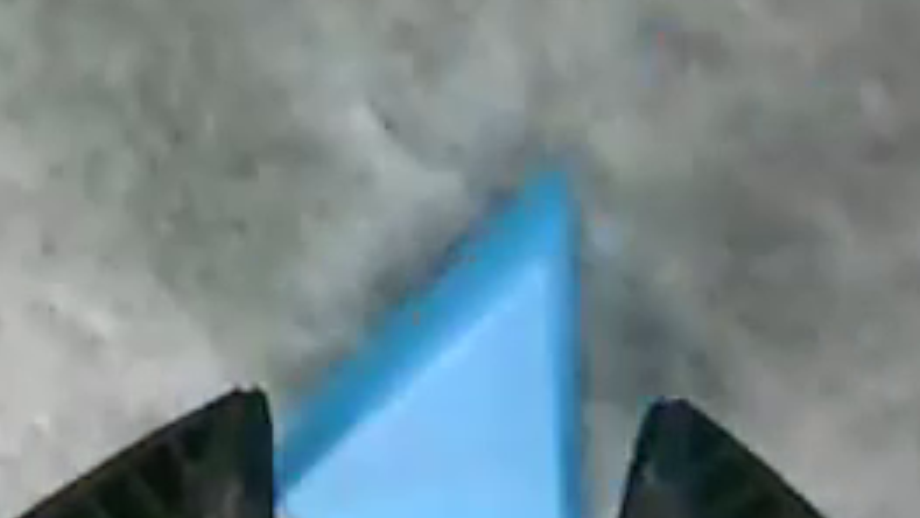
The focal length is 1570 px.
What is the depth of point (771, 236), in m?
0.12
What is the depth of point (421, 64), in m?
0.12
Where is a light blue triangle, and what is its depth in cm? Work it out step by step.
Pixel: (463, 449)
Opposite edges: (277, 443), (581, 437)
Size in the image = √((581 - 277)² + (443 - 437)²) = 304 px
Real size ≈ 2.5 cm
Depth = focal length · real size / size in the image = 1570 · 2.5 / 304 = 12.9 cm
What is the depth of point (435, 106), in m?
0.12
